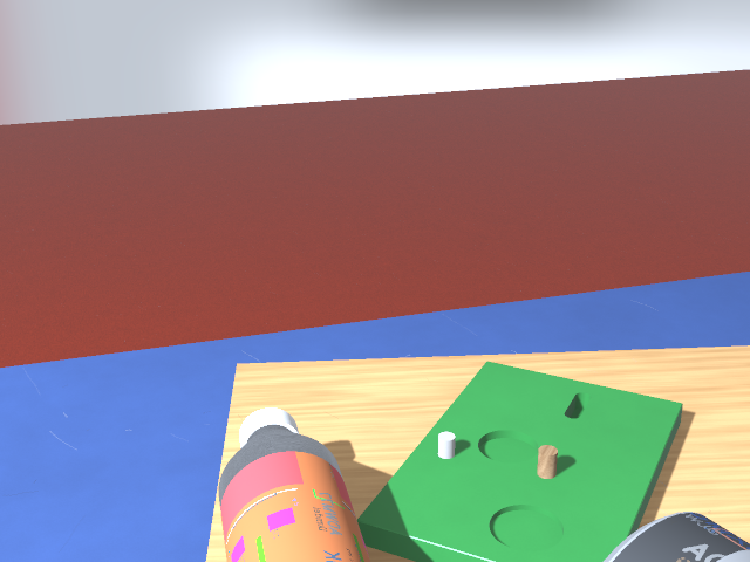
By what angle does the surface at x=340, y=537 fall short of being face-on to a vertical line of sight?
32°
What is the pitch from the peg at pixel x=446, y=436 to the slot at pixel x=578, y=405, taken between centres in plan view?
9cm
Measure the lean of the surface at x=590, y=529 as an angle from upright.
90°
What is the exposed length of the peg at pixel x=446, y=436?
1cm
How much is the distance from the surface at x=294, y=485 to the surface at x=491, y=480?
12cm
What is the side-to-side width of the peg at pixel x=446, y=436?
1cm
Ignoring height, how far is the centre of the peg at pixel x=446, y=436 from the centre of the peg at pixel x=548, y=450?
5cm
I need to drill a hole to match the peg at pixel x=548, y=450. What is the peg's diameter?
1cm
